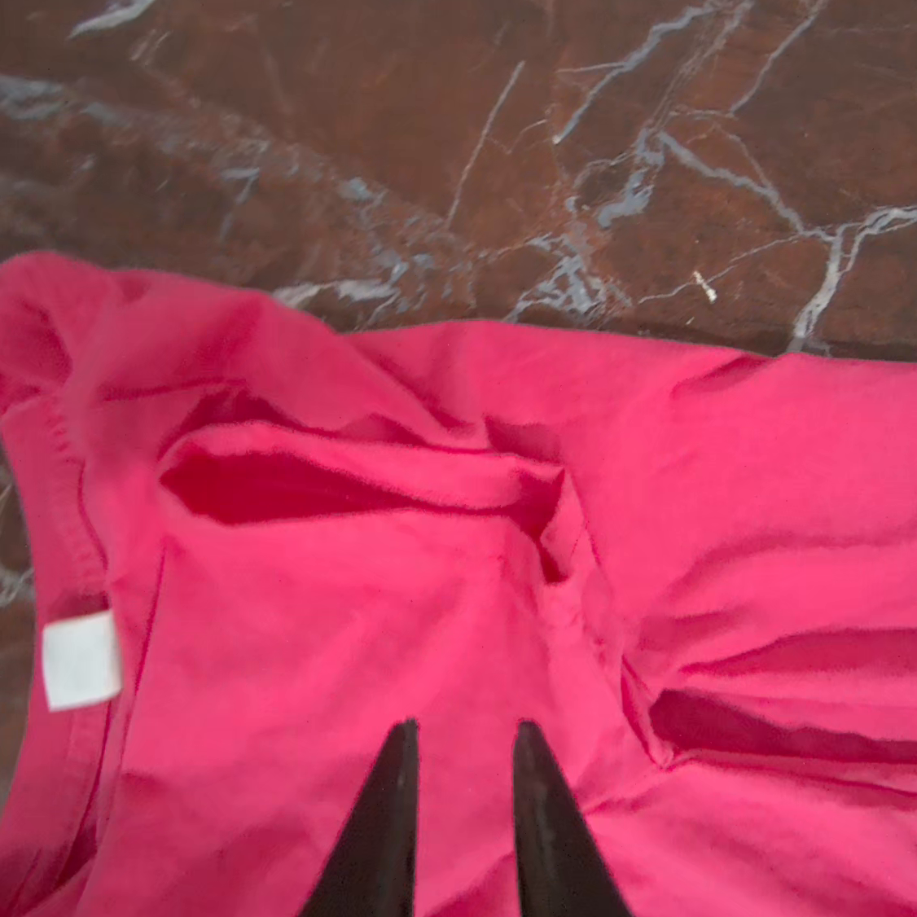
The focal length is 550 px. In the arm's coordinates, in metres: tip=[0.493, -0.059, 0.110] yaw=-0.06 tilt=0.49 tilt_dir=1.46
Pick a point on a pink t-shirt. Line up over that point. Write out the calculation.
Pink t-shirt: pixel (855, 607)
Spot straight below the gripper: (451, 613)
Gap right in the picture ≈ 0.147 m
Gap up in the picture ≈ -0.002 m
Picture right, in the arm's axes = (cos(yaw), sin(yaw)) = (cos(-0.06), sin(-0.06)) = (0.998, -0.060)
Picture up, in the arm's axes = (-sin(yaw), cos(yaw)) = (0.060, 0.998)
Move = gap right · picture right + gap up · picture up = 0.147 · (0.998, -0.060) + (-0.002) · (0.060, 0.998) = (0.147, -0.011) m
Target = tip + move = (0.493, -0.059) + (0.147, -0.011) = (0.640, -0.070) m
Length of the move = √(0.147² + (-0.011)²) = 0.147 m
Lined up to begin with (within 0.02 m)? 0.147 ≥ 0.02, so no
